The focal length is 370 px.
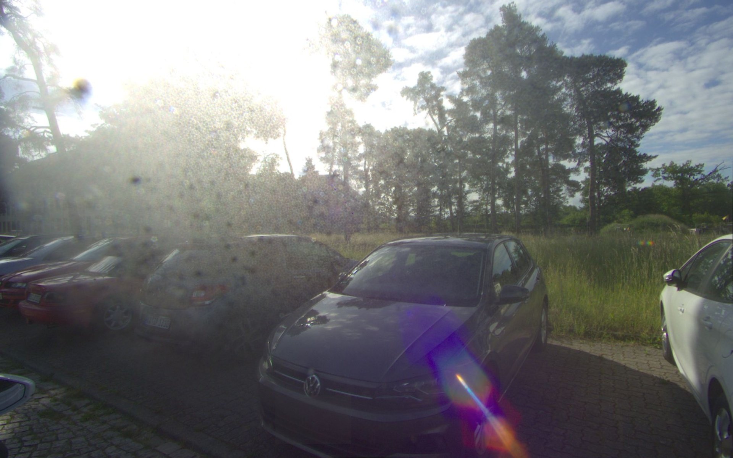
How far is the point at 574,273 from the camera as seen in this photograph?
288 inches

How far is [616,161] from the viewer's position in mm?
38254

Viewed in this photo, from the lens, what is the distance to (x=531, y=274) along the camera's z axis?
4124mm

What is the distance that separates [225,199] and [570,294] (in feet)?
54.2

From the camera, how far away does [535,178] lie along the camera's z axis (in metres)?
51.3

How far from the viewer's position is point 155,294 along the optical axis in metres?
4.36

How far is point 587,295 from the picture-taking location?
621cm

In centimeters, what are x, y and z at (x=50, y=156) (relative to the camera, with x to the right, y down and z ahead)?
(-2395, -580, 2832)

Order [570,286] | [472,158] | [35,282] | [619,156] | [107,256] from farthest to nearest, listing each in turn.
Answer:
1. [472,158]
2. [619,156]
3. [570,286]
4. [107,256]
5. [35,282]

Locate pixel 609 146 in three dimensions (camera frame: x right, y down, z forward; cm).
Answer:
(2604, -925, 4017)

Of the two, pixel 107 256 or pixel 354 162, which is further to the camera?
pixel 354 162

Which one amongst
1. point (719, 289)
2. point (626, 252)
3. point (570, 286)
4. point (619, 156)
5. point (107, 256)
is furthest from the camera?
point (619, 156)

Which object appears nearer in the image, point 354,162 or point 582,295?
point 582,295

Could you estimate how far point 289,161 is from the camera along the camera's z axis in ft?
150

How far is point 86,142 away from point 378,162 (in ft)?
153

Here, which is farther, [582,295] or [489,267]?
[582,295]

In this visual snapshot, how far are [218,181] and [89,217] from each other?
194 ft

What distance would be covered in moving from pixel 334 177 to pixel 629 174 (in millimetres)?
38444

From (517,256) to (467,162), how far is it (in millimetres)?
53107

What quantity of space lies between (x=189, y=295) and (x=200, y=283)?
156mm

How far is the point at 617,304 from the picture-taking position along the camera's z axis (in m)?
6.11

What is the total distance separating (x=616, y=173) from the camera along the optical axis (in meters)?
38.2

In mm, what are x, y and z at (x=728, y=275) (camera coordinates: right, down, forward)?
(2561, 272, 2654)
